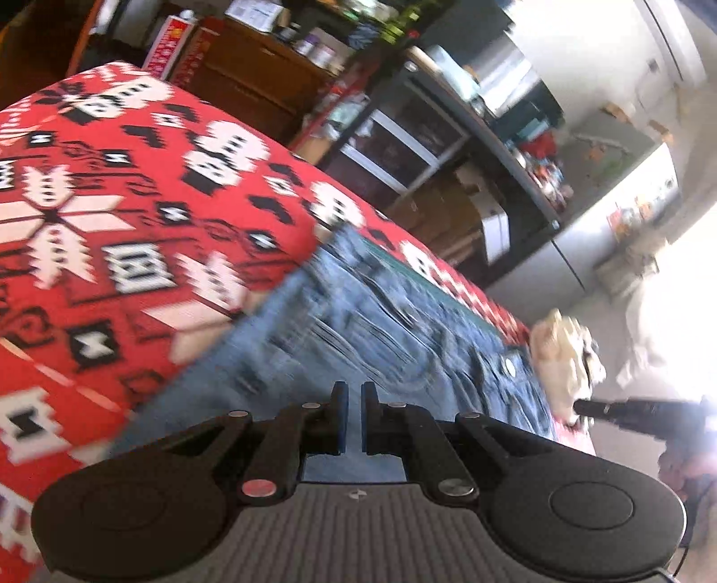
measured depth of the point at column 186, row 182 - 209 mm
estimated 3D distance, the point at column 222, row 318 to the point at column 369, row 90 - 1251 mm
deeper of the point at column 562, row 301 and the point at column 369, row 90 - the point at column 562, row 301
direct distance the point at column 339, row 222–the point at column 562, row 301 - 1696 mm
